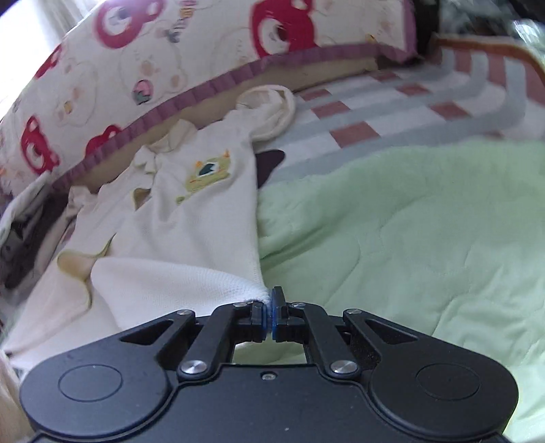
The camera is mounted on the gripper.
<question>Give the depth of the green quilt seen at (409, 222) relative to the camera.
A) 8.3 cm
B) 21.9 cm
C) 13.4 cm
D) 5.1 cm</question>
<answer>B</answer>
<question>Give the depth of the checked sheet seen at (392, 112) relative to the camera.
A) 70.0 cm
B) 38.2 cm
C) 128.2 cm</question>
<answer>B</answer>
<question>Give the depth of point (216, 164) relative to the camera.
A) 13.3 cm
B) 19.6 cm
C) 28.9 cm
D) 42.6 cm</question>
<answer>D</answer>
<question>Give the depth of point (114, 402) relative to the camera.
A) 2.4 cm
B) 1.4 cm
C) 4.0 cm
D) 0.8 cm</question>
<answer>C</answer>
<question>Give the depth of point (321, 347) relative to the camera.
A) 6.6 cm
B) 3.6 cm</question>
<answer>A</answer>
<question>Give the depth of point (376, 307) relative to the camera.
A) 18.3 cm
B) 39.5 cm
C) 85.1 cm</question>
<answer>A</answer>
